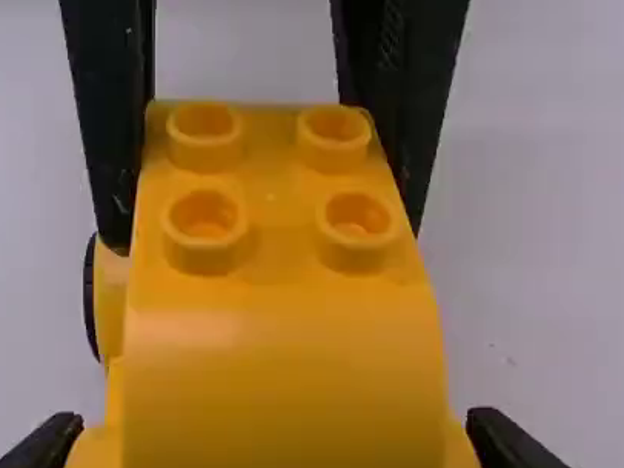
When you look at this photo, can you tell me which of the two, the surface at 584,53 or the surface at 329,365, is positioned farther away from the camera that took it? the surface at 584,53
Distance of the surface at 478,156 relative to the surface at 317,308? 12.7cm
How far from the camera would you say the surface at 478,156 is? 18.0cm
What distance separates the surface at 159,128 from the camera? 8.3cm
What's the front-to-back distance from the surface at 265,393 to the surface at 51,134, relative to the camera? 11.7cm
